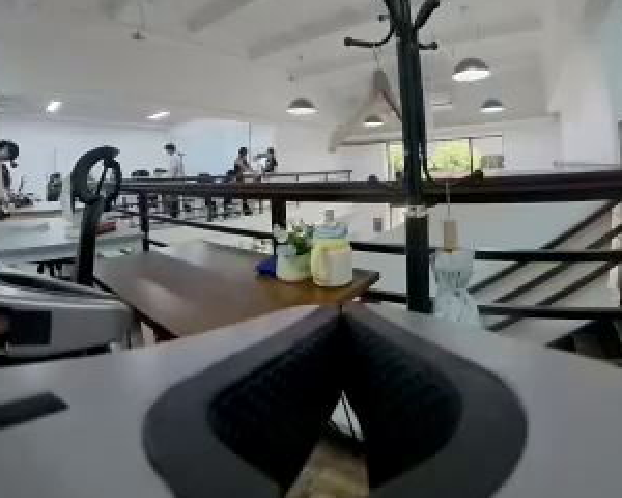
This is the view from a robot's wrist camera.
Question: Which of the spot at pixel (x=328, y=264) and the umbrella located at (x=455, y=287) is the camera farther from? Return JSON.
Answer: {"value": "spot at pixel (x=328, y=264)"}

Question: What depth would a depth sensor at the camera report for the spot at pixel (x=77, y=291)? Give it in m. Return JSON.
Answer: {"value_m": 0.194}

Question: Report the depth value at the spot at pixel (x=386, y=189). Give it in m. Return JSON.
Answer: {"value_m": 1.017}

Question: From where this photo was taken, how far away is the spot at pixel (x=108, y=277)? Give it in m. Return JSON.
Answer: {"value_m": 1.082}

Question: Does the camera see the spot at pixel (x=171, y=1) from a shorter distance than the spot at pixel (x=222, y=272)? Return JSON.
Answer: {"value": false}

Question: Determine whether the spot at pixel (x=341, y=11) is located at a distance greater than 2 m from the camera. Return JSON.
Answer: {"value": true}

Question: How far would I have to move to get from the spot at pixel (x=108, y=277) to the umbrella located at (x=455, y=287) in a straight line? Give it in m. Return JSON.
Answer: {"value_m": 1.118}

